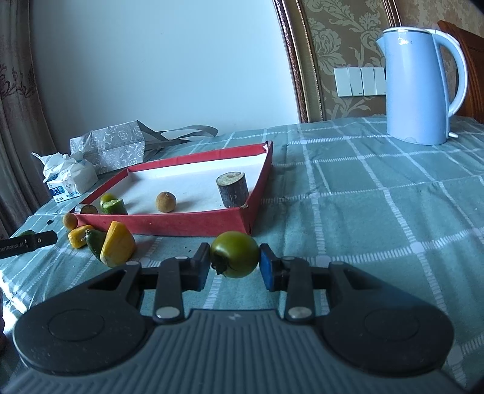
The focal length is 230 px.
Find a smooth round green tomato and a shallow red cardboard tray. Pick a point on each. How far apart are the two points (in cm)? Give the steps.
Smooth round green tomato: pixel (234, 251), depth ≈ 12.5 cm
Shallow red cardboard tray: pixel (214, 222), depth ≈ 21.7 cm
Difference across the image ≈ 2.0 cm
Depth difference = 21.7 - 12.5 = 9.2 cm
Straight-line distance = √(difference across the image² + depth difference²) = √(2.0² + 9.2²) = 9.4 cm
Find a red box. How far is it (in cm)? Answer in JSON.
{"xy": [189, 177], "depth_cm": 39.2}
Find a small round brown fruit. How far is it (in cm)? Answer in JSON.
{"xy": [165, 200], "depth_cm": 28.8}
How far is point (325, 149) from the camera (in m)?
0.377
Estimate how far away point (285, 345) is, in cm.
4.4
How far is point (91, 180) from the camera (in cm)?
53.0
